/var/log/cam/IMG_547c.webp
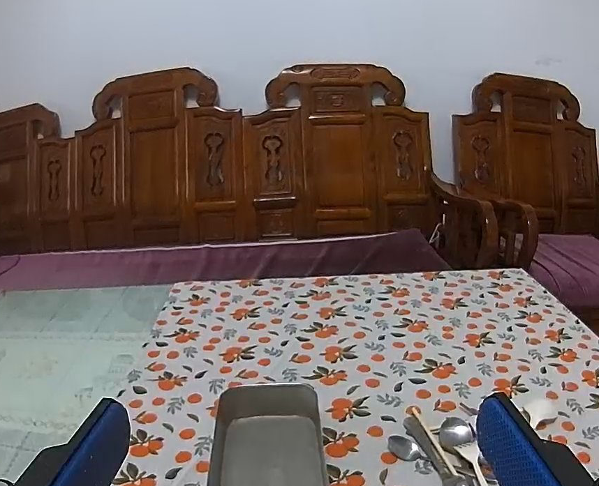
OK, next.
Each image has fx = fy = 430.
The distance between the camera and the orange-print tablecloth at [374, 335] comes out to 2.4 feet.
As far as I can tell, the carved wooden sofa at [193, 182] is 5.2 feet from the camera.
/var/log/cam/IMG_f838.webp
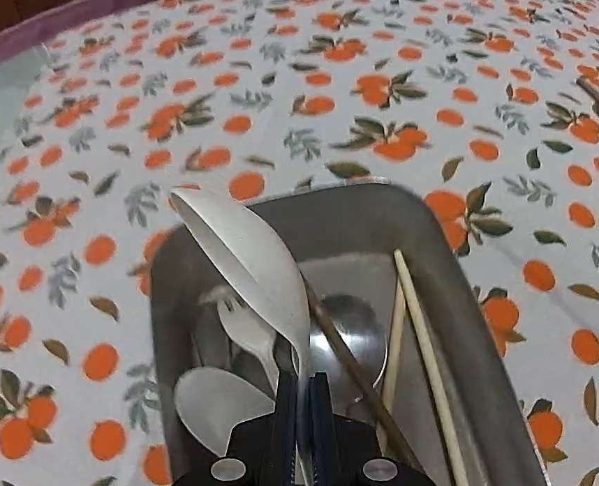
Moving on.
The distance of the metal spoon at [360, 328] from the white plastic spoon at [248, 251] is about 0.3 feet.
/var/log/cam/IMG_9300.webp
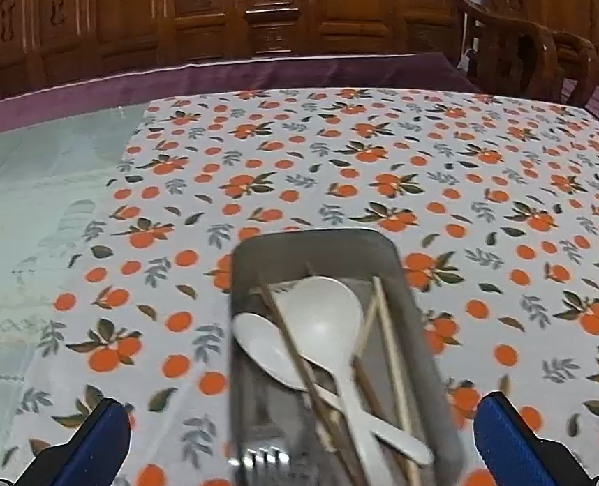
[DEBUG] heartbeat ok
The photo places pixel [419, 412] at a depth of 0.9 feet.
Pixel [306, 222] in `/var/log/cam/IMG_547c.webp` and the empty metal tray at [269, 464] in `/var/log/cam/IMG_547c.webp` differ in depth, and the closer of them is the empty metal tray at [269, 464] in `/var/log/cam/IMG_547c.webp`.
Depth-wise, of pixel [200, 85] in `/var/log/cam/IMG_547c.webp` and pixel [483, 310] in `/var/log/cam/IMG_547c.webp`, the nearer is pixel [483, 310] in `/var/log/cam/IMG_547c.webp`.
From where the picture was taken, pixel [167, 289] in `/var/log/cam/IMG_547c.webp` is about 3.1 feet away.
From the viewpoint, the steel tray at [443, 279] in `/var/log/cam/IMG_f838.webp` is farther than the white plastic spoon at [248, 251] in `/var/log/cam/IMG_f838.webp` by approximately 0.2 feet.
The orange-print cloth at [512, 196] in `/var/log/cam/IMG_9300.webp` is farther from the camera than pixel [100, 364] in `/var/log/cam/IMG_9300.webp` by 0.5 feet.
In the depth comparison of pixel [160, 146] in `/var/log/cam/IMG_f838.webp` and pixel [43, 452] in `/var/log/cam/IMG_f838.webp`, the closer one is pixel [43, 452] in `/var/log/cam/IMG_f838.webp`.
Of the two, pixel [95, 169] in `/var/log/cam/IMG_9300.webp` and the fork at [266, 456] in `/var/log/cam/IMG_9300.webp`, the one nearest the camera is the fork at [266, 456] in `/var/log/cam/IMG_9300.webp`.
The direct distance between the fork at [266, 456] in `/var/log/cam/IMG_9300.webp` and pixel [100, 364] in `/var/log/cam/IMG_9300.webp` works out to 0.5 feet.
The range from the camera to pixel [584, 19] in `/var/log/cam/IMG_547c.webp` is 4.7 feet.
